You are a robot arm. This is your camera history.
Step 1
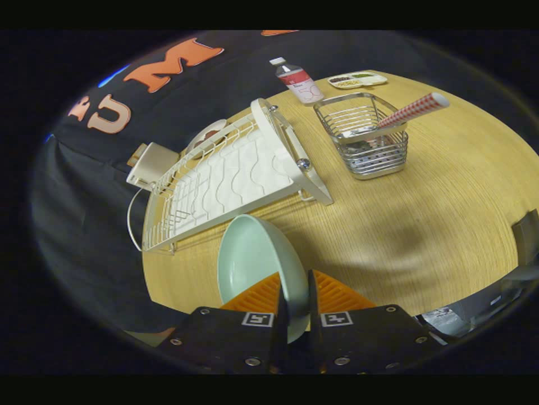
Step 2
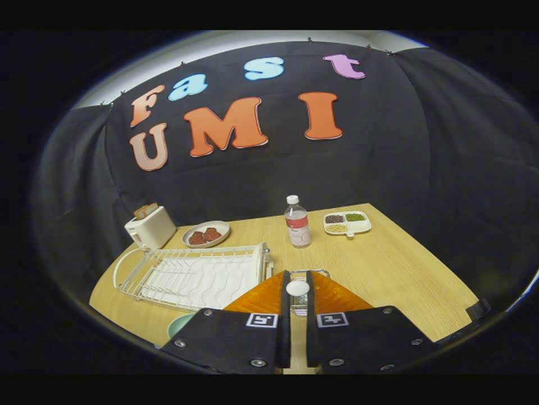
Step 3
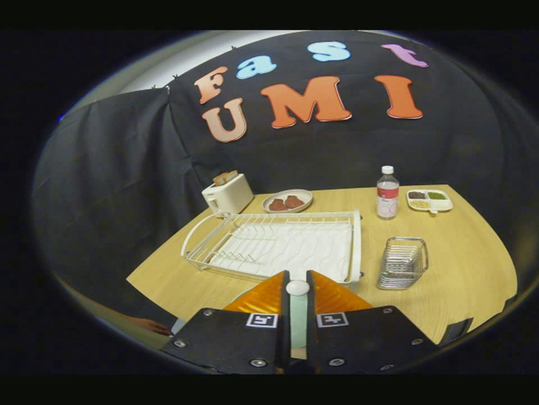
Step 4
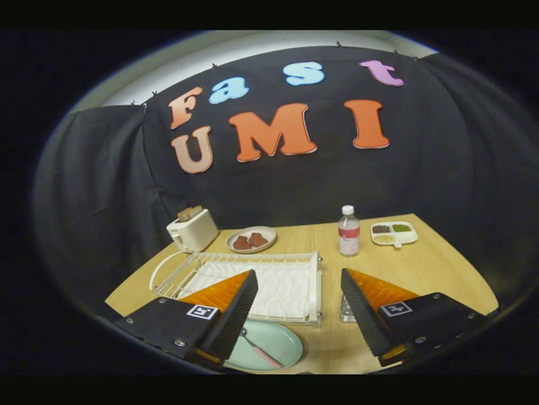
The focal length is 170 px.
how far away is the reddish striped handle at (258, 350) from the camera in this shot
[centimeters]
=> 21.2
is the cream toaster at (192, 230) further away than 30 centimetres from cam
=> Yep
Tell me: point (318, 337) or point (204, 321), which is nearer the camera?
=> point (204, 321)
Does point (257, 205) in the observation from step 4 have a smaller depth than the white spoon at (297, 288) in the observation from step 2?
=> Nope
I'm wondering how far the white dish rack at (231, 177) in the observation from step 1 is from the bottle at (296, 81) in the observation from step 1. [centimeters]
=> 26.6
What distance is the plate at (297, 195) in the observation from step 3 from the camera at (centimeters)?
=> 68.8
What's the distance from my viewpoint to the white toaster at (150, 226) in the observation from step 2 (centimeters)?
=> 53.0
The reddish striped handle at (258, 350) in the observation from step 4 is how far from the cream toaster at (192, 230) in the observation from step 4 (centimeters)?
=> 49.3
